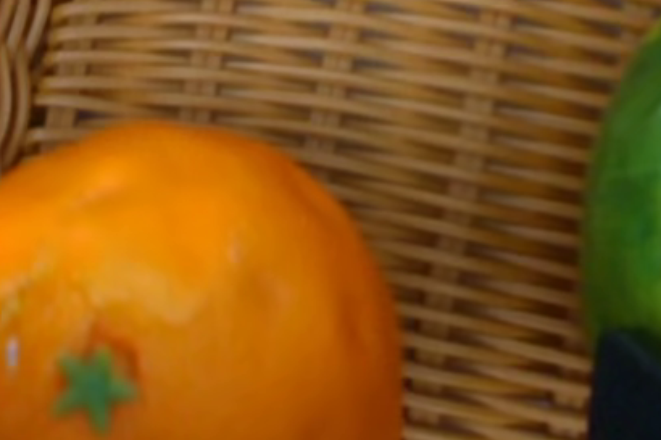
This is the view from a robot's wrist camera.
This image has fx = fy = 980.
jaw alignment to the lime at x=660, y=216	2.5in right, 0.3in up
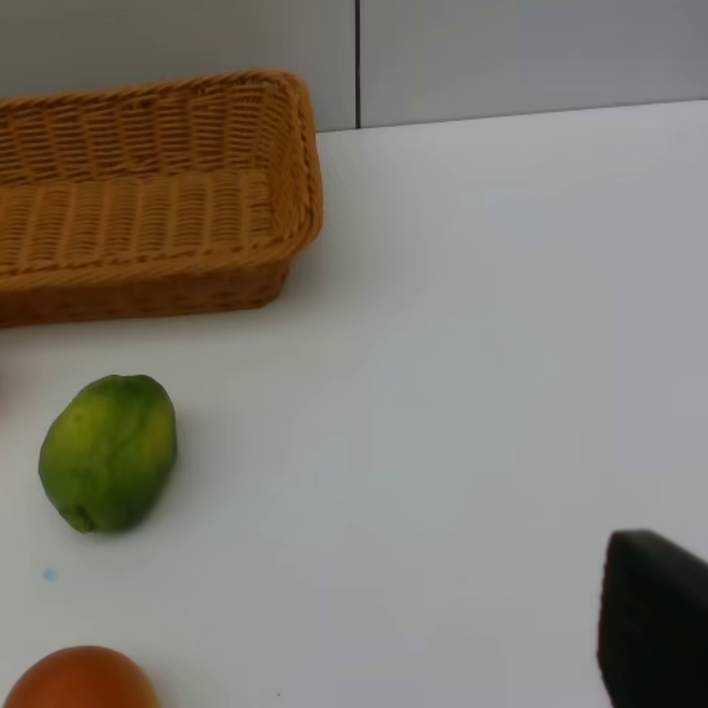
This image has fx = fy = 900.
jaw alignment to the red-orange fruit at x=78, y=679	2.3in left, 6.9in down
